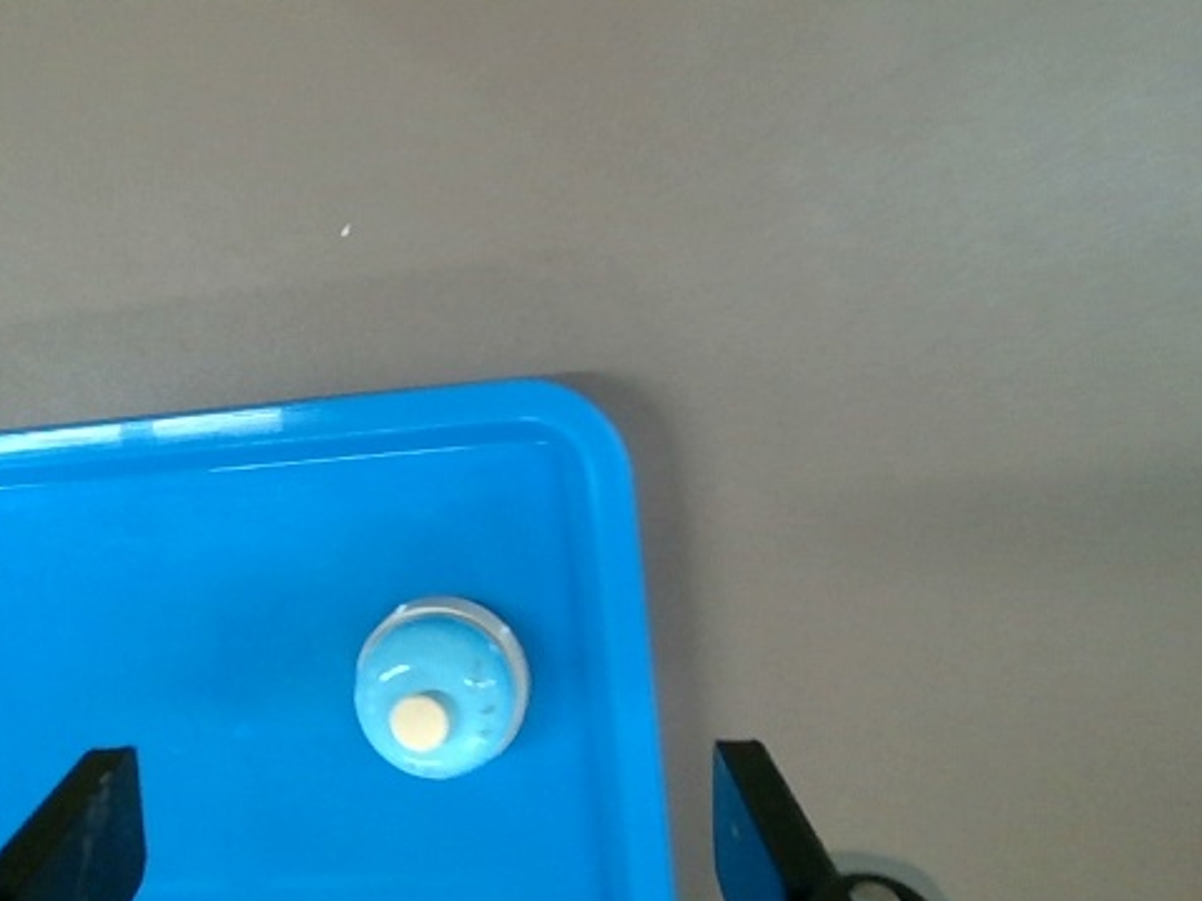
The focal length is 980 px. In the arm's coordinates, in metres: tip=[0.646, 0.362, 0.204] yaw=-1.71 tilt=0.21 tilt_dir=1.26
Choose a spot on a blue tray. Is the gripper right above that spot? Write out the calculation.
Blue tray: pixel (169, 586)
Going straight down, the gripper lands at: (568, 527)
Error right in the picture ≈ -0.161 m
Error up in the picture ≈ -0.028 m
Picture right, in the arm's axes = (cos(yaw), sin(yaw)) = (cos(-1.71), sin(-1.71)) = (-0.139, -0.990)
Picture up, in the arm's axes = (-sin(yaw), cos(yaw)) = (0.990, -0.139)
Move = error right * picture right + error up * picture up = -0.161 * (-0.139, -0.990) + (-0.028) * (0.990, -0.139) = (-0.005, 0.163) m
Target = tip + move = (0.646, 0.362) + (-0.005, 0.163) = (0.641, 0.525) m
Length of the move = sqrt((-0.005)^2 + 0.163^2) = 0.163 m
Lined up (within 0.02 m)? 0.163 >= 0.02, so no
